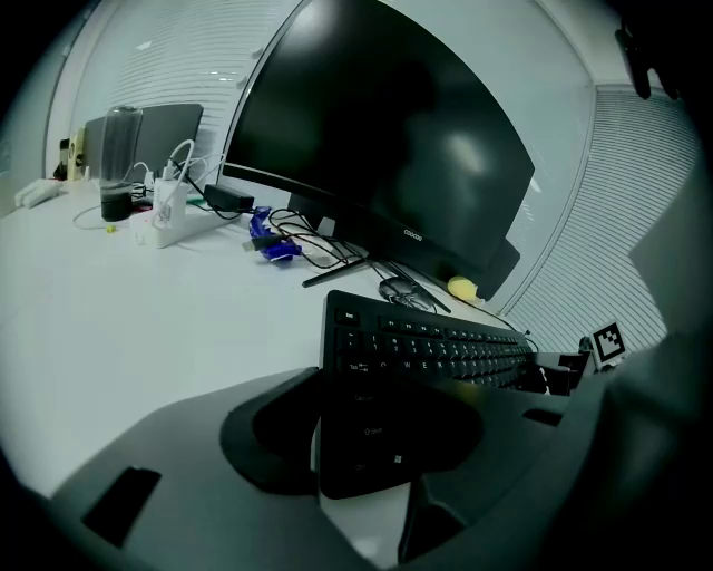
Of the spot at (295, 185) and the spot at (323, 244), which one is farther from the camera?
The spot at (323, 244).
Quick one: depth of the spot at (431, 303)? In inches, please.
12.0 inches.
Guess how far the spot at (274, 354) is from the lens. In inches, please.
5.2 inches.
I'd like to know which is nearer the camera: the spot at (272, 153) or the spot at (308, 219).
The spot at (272, 153).
